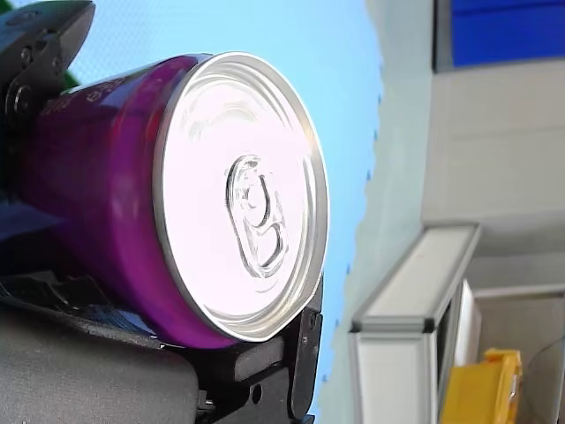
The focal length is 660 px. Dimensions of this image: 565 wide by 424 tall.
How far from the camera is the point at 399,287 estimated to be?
1.286 meters

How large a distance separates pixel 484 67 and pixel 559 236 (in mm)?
490

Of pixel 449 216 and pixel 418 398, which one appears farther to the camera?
pixel 449 216

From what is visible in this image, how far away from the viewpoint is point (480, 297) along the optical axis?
1.412m

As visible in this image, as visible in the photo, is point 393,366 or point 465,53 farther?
point 465,53

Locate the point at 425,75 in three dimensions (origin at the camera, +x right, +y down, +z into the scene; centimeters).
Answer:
(43.0, -27.9, 158.1)

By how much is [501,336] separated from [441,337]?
0.252 meters

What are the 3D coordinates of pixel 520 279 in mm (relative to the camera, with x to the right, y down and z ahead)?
(659, 240, 1460)

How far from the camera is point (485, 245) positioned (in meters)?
1.507

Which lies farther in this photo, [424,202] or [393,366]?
[424,202]

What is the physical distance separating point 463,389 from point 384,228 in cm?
39.6

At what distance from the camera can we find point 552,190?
1381 millimetres

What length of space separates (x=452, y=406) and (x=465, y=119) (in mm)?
730

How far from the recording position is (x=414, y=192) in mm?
1479

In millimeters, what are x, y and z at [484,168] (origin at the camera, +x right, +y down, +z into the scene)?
(554, -39, 1483)

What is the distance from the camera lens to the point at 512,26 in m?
1.567

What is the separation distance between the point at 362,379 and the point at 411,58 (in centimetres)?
77.9

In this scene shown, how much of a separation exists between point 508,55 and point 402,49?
34.3 cm

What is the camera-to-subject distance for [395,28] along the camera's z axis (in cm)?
143.1

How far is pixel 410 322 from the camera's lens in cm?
115.1

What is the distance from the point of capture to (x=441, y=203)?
1.512 metres
